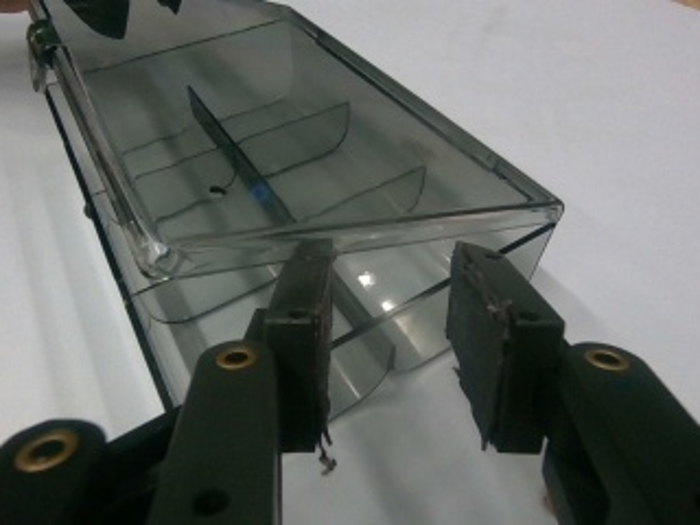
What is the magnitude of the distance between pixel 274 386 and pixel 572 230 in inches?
7.03

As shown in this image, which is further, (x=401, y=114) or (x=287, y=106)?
(x=287, y=106)

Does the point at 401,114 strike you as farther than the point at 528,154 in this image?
No

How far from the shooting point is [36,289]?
7.37 inches

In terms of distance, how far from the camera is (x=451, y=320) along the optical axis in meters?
0.108

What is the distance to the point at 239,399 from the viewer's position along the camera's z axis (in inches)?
2.43

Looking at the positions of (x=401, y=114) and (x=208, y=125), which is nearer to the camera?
(x=401, y=114)

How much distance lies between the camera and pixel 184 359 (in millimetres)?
162

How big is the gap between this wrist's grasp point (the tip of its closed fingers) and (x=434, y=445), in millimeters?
61

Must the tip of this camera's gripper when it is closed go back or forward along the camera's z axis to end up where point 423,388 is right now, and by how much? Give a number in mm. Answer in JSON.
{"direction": "forward", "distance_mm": 45}

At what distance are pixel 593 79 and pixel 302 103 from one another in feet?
0.589

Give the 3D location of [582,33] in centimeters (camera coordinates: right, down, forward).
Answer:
(16.5, -16.2, 33.6)

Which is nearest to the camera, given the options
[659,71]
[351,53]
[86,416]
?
[86,416]

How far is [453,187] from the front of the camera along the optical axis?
17.9cm

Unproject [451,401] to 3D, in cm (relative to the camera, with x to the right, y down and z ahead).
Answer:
(3.3, 4.5, 15.4)

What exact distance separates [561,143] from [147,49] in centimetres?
21.2

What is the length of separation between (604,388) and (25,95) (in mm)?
344

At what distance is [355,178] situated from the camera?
22.6cm

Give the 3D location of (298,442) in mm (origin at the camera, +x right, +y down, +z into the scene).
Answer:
(-8, 29, 77)

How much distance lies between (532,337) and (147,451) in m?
0.059

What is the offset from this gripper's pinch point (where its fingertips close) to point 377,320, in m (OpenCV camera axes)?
(-0.001, 0.008, 0.010)

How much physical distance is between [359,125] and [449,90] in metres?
0.091

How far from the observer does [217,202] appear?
213mm

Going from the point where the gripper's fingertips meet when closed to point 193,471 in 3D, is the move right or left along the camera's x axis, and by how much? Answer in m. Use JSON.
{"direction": "left", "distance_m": 0.024}

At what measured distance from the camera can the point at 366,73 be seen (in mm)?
203

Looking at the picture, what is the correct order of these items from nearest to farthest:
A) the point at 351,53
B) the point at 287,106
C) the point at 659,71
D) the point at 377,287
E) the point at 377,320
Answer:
the point at 377,320 → the point at 377,287 → the point at 351,53 → the point at 287,106 → the point at 659,71

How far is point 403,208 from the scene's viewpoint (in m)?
0.200
